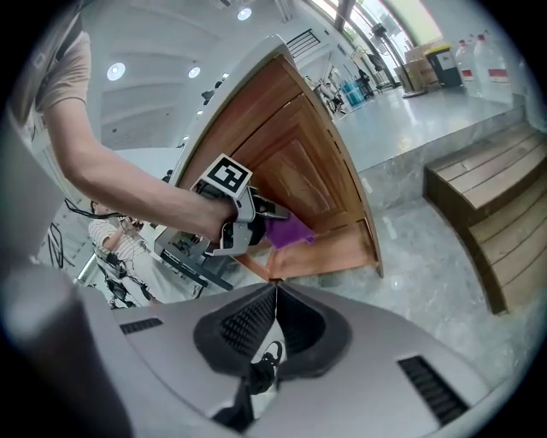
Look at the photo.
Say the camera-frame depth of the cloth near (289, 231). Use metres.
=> 0.284
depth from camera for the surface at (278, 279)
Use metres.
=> 0.731
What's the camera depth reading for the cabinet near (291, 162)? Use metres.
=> 0.245
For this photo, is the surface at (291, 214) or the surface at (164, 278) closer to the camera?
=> surface at (291, 214)
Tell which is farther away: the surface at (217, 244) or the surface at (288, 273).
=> surface at (288, 273)
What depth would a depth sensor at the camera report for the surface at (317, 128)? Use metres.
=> 0.185
